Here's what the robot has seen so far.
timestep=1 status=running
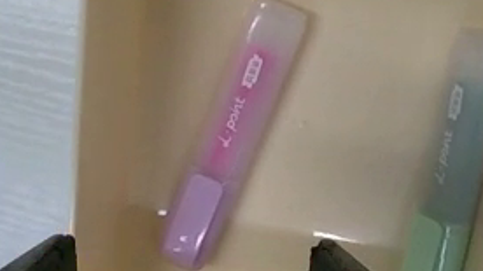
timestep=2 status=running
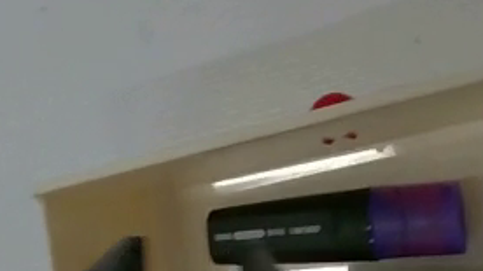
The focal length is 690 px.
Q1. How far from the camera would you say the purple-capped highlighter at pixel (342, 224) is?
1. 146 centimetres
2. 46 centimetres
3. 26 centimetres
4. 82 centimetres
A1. 3

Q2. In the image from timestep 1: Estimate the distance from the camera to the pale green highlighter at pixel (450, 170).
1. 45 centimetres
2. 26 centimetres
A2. 2

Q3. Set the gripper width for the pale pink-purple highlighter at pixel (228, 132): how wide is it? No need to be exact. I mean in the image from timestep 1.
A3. 2 centimetres

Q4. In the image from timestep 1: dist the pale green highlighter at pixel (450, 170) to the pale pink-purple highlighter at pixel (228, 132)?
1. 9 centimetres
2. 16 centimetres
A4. 1

